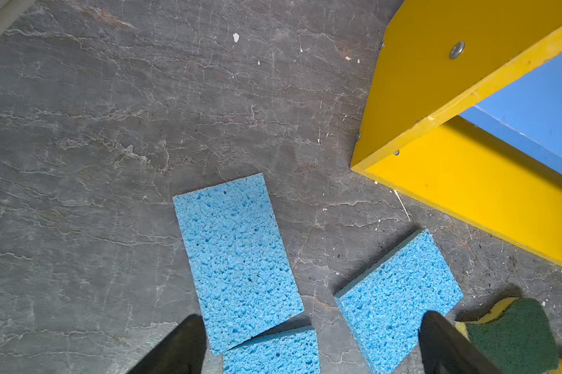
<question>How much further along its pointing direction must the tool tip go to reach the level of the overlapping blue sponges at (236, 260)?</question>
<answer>About 102 millimetres</answer>
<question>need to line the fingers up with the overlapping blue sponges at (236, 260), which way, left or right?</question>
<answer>Left</answer>
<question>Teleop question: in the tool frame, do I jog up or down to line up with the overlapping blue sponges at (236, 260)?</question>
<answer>Down</answer>
